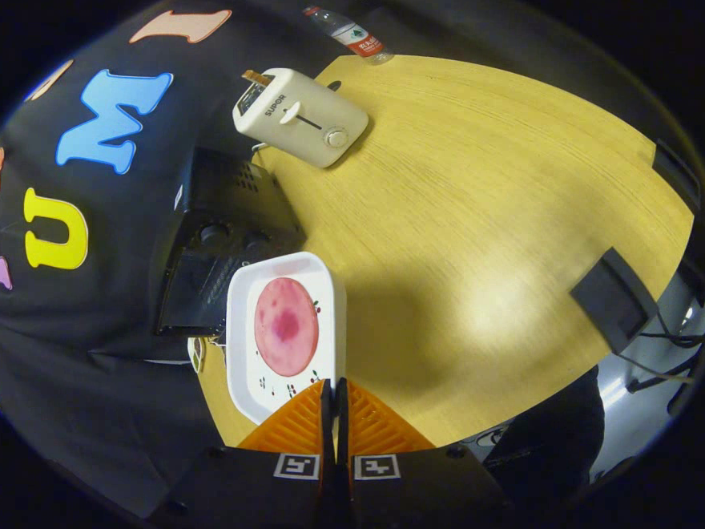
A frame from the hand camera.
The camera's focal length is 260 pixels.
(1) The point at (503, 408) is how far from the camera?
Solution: It's about 15.6 cm away.
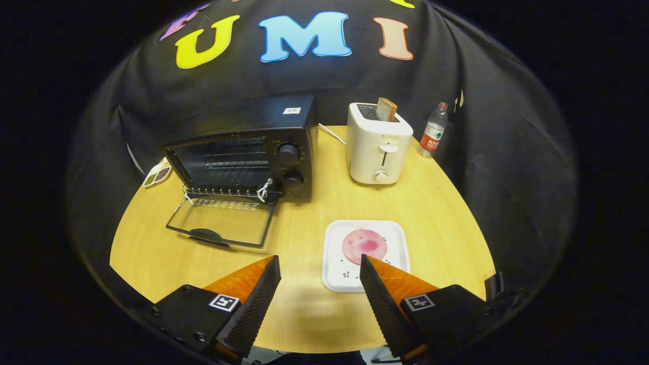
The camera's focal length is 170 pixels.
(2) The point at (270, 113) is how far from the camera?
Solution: It's about 30.1 cm away.
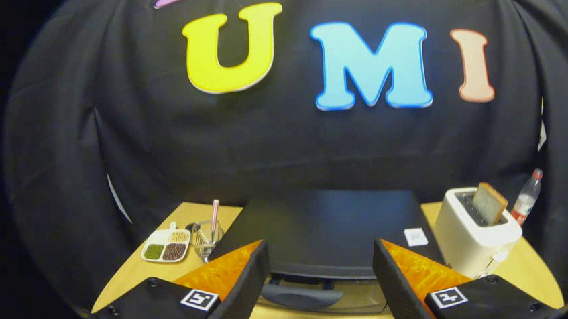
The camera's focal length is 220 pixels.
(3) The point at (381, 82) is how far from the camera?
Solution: It's about 54.7 cm away.
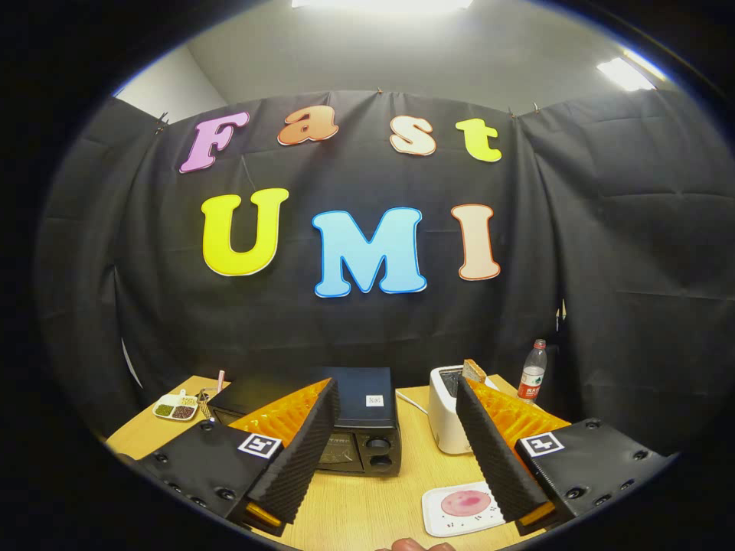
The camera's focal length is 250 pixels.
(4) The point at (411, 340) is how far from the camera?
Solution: It's about 75.7 cm away.
